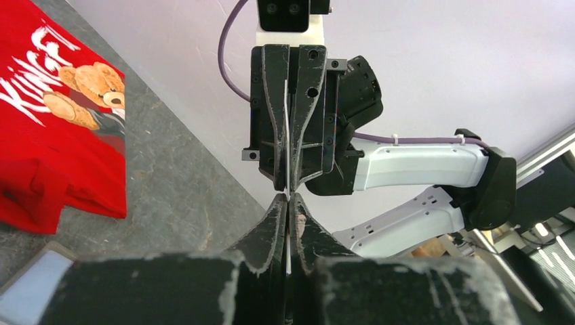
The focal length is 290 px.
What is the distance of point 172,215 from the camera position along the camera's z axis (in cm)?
45.2

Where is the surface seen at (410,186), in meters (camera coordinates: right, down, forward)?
(0.307, 0.060, 0.758)

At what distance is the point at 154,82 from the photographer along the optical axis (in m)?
0.703

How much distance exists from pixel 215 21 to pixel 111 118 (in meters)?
0.333

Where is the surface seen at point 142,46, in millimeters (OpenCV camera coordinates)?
(-350, -274, 679)

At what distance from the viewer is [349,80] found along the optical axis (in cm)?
30.6

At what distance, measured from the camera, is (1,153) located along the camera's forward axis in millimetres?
292

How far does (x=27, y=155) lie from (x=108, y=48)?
1.386 ft

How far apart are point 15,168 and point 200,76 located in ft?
1.624

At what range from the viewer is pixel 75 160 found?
1.200 feet

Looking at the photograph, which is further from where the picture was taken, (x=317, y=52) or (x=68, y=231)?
(x=68, y=231)

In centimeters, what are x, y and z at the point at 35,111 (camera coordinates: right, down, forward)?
(-32.4, -6.6, 36.7)

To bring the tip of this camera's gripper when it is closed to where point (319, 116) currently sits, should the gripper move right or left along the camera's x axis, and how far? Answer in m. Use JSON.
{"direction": "right", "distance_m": 0.024}

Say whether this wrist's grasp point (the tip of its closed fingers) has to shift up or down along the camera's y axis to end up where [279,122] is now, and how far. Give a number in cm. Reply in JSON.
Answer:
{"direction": "up", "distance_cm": 4.6}

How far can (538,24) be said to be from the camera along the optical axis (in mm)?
614

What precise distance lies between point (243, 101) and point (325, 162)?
512mm

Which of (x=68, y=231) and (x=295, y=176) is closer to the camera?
(x=295, y=176)

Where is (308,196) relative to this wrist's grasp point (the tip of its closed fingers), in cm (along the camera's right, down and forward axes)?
(4.5, 7.0, 63.4)

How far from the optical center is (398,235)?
17.13 inches

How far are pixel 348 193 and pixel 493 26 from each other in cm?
55.5

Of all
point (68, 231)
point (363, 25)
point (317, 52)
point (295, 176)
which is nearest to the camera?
point (295, 176)

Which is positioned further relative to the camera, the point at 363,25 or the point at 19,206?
the point at 363,25

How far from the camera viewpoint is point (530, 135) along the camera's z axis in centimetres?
70.2

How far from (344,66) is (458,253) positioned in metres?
0.909

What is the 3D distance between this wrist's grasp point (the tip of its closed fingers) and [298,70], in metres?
0.114

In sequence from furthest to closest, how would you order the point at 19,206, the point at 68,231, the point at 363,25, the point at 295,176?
the point at 363,25, the point at 68,231, the point at 19,206, the point at 295,176

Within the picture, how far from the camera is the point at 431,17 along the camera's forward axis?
0.619 meters
